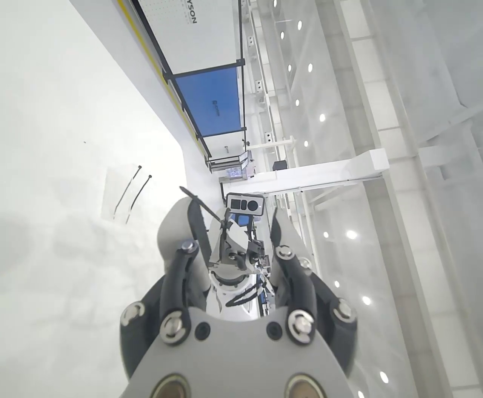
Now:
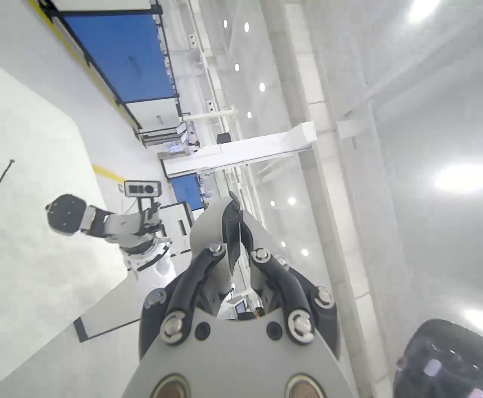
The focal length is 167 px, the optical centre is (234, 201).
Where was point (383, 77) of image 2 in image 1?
out of view
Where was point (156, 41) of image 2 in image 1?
[235, 87]
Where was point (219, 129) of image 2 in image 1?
[275, 157]
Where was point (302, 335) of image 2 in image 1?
on the gripper
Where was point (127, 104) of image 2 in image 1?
[204, 138]
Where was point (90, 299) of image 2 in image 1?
hidden
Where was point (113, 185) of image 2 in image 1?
hidden
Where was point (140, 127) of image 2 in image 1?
[210, 156]
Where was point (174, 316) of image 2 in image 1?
on the gripper
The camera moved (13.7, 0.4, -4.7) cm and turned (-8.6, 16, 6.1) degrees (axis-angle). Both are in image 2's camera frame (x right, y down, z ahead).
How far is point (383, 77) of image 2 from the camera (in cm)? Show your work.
Match in image 1: out of view, so can't triangulate
Depth ≈ 221.8 cm
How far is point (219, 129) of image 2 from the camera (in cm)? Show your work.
Match in image 1: (275, 157)
Lens distortion: small
With the camera's turn undone = (275, 157) rotated by (8.6, -16, -6.1) degrees = (222, 128)
Shift in x = 222 - 219 = 3 px, too small to triangulate
Depth ≈ 447.8 cm
